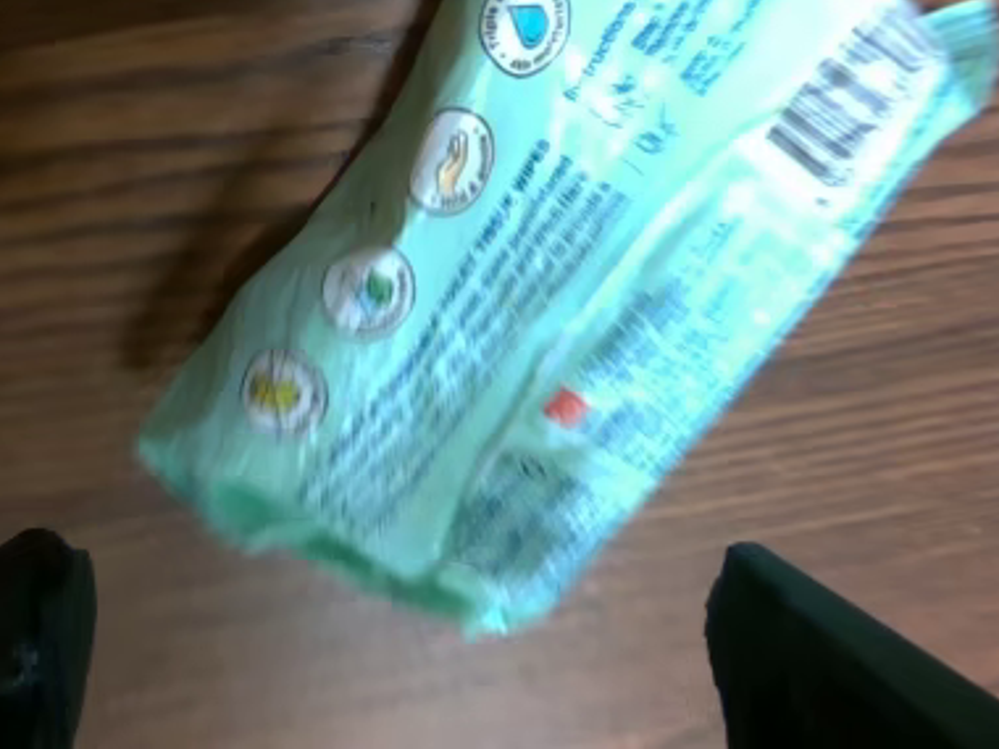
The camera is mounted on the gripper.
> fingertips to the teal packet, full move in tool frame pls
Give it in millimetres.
38 millimeters to the right, then 46 millimeters up, then 37 millimeters forward
